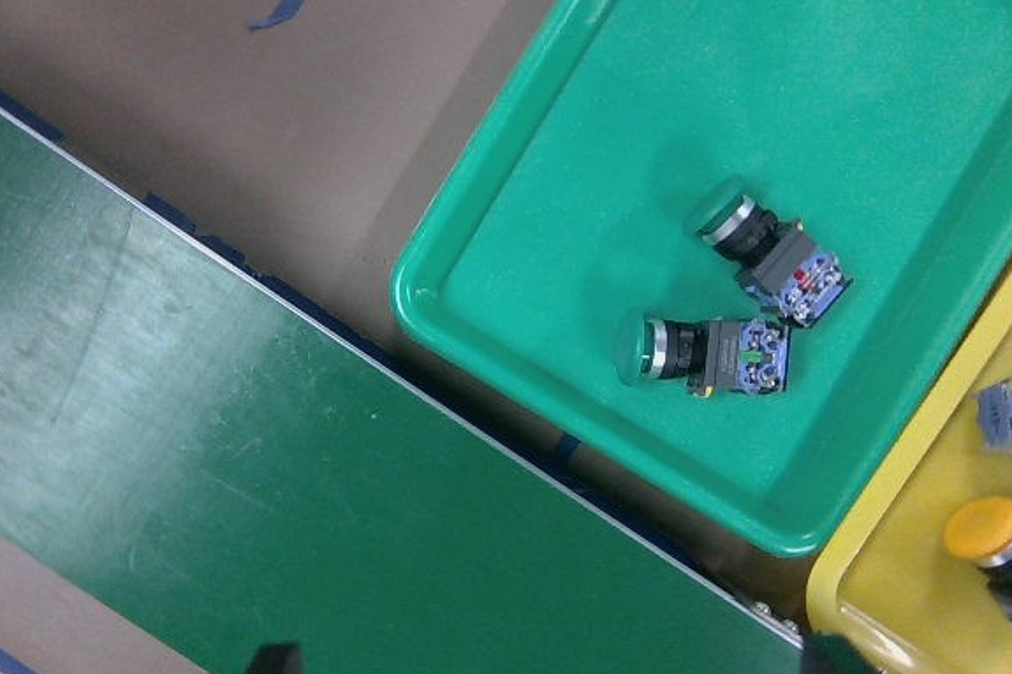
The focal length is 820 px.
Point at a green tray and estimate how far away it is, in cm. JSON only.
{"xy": [859, 80], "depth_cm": 41.6}
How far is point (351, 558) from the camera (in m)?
0.354
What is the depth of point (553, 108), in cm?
41.6
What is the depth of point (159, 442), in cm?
35.5
